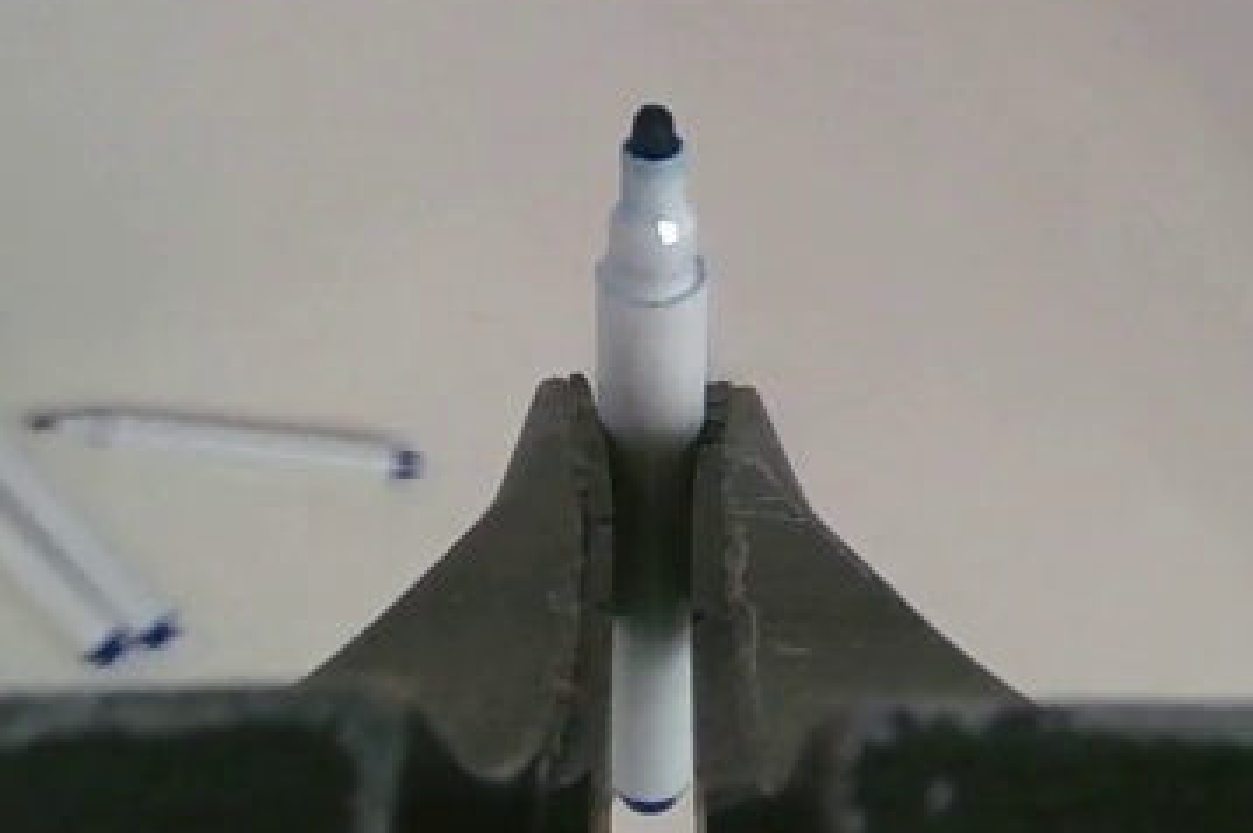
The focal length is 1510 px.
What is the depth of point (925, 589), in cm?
41.4
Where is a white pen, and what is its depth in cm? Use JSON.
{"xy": [110, 428], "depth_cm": 34.2}
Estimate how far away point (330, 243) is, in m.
0.384
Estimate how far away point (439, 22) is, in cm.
42.1
